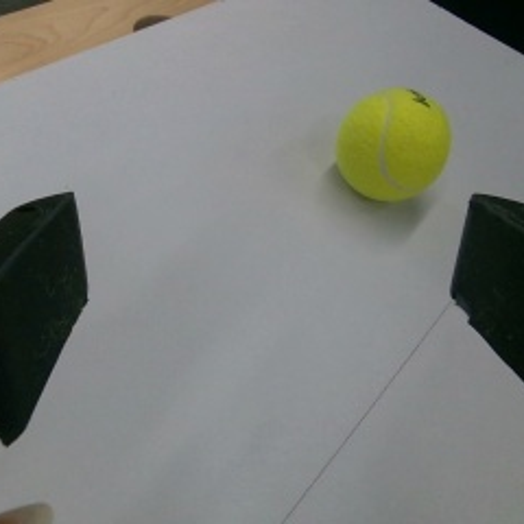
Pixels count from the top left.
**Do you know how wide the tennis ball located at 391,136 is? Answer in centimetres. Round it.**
around 6 centimetres

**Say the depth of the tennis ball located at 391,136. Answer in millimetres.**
around 259 millimetres

